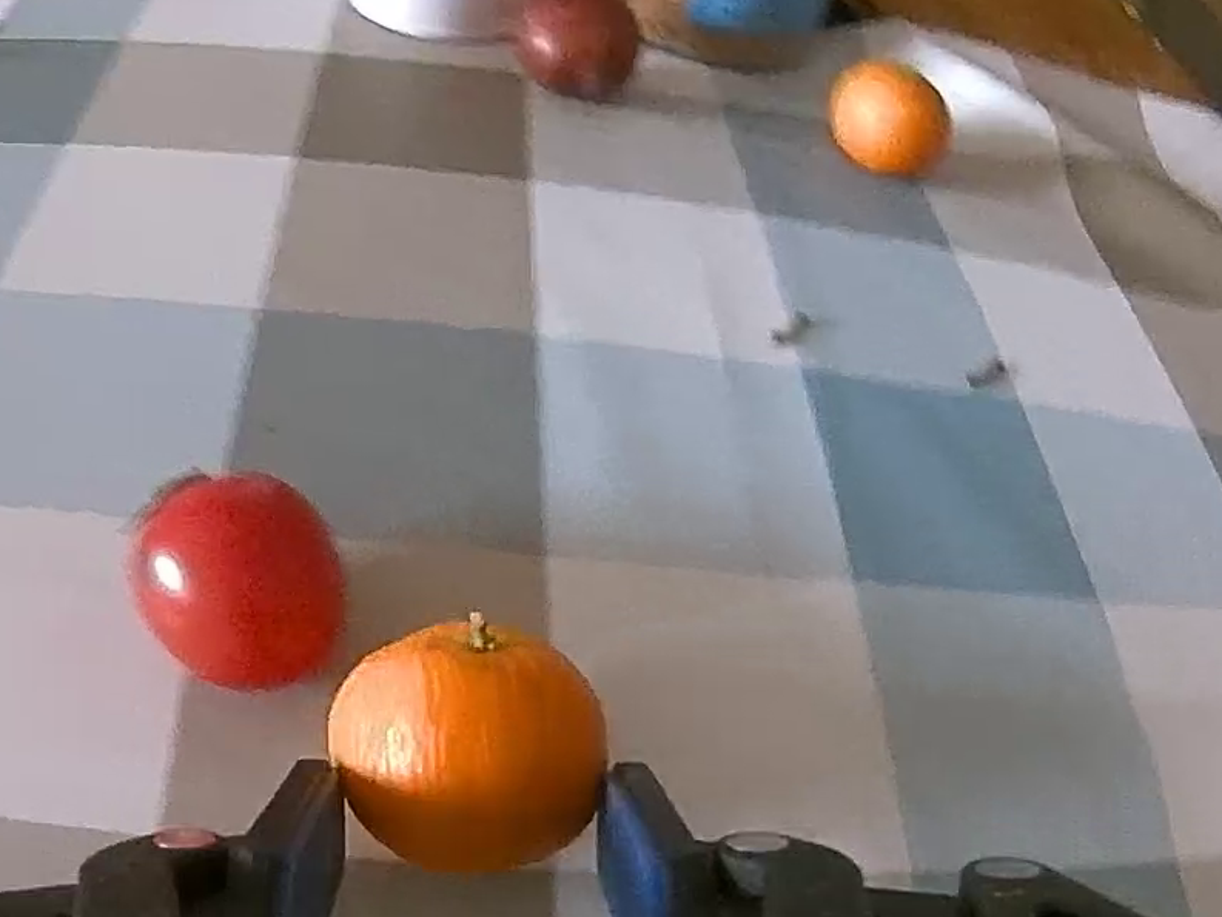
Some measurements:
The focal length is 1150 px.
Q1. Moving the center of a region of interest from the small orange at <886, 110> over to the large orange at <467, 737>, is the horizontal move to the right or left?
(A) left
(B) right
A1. A

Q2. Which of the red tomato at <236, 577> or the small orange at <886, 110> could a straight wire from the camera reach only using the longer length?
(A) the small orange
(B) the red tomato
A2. A

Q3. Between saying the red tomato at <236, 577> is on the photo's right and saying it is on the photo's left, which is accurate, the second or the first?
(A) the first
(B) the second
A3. B

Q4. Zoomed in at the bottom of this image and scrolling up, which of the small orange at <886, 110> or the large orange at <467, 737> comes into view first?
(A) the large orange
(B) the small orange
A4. A

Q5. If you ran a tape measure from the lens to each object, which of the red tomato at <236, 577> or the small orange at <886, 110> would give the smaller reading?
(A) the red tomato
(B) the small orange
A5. A

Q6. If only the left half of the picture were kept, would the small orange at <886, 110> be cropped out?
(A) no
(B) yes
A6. B

